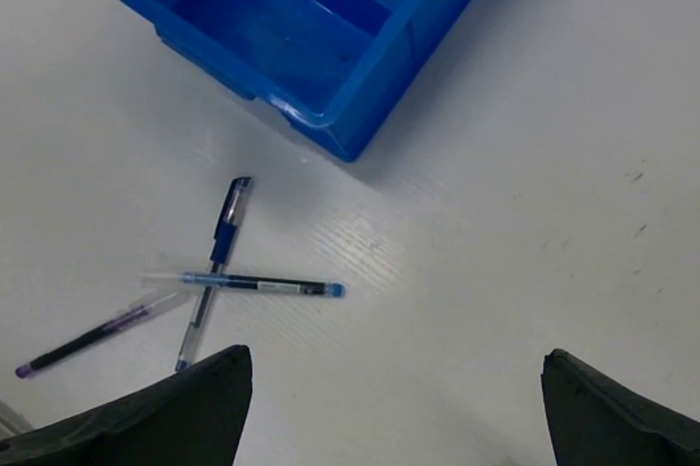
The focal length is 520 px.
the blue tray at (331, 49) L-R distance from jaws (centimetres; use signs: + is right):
-5.7
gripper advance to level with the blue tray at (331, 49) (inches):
11.6
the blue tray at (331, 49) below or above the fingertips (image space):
above
